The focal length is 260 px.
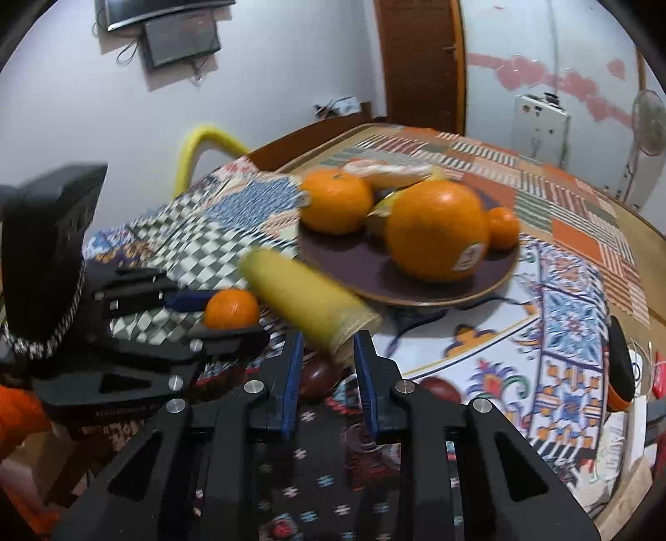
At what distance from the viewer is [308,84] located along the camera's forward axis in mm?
1499

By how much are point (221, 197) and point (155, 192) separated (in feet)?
3.240

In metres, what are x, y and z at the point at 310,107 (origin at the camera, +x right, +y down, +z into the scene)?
(-0.113, -1.254, 1.619)

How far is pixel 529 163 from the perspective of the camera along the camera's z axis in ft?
2.462

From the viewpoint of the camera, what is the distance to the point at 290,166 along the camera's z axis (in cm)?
86.2

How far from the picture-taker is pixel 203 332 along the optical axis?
0.412 ft

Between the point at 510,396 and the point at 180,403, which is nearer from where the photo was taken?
the point at 180,403

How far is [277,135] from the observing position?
59.08 inches

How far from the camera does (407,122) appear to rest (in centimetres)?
228.2

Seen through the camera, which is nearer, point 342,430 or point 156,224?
point 342,430

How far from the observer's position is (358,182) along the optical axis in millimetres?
195

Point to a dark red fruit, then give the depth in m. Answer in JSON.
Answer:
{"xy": [318, 376], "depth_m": 0.129}

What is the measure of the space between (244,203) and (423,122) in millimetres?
2616

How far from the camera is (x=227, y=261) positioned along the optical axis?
23.4 cm

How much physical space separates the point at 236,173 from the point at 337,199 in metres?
0.628

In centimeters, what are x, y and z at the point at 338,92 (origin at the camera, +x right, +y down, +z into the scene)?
(11.1, -156.1, 177.8)

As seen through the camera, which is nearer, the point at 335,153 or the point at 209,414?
the point at 209,414

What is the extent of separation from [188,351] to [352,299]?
0.295ft
